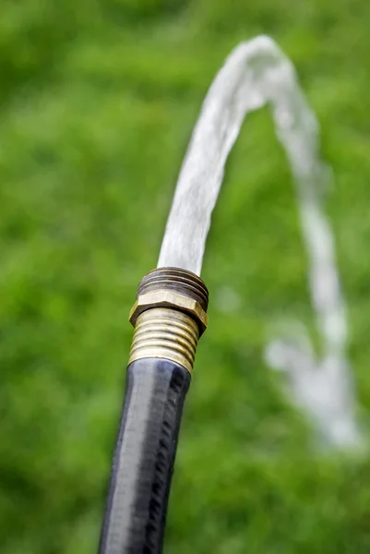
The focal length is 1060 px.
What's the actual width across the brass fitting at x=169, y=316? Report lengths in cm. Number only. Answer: 3.0
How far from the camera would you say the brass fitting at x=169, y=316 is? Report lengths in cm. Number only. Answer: 42.2
